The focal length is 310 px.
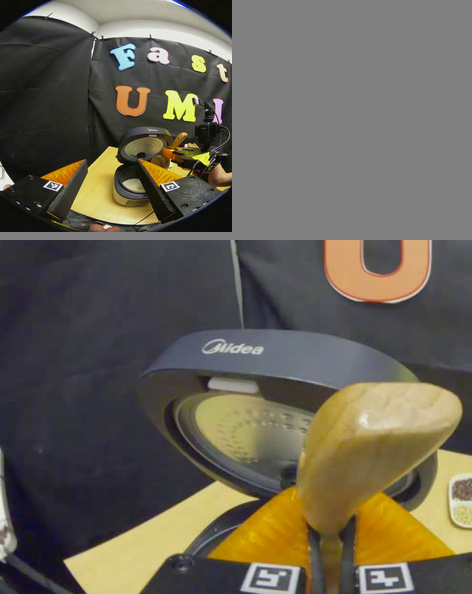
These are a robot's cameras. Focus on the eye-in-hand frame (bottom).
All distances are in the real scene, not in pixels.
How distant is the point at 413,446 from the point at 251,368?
8.1 cm

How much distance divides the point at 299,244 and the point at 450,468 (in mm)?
714

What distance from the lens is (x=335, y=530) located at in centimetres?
10.4

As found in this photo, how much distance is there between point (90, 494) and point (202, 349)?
1102mm

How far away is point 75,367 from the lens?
871 mm

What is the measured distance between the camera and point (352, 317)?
66.2 cm

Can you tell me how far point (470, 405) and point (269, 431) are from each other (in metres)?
0.595

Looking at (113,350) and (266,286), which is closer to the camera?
(266,286)

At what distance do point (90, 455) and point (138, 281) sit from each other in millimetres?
666

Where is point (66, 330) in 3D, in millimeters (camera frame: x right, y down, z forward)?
(-545, -256, 809)

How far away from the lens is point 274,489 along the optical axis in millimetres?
281

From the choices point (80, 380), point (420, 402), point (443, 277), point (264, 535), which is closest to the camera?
point (420, 402)

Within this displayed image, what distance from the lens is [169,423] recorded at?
21.8 centimetres

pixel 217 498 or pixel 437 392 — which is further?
pixel 217 498

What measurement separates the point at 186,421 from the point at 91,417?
2.850ft

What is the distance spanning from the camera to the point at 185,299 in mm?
805

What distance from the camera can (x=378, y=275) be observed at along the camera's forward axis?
57.0cm

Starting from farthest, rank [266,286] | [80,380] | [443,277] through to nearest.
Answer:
[80,380] > [266,286] > [443,277]

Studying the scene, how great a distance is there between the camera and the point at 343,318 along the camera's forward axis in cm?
67.9

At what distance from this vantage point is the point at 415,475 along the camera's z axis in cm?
15.9

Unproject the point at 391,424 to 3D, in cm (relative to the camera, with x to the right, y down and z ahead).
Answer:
(3.7, 0.3, 6.8)

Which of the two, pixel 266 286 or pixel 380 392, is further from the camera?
pixel 266 286

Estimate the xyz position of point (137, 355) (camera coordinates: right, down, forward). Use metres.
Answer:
(-0.327, -0.206, 0.937)
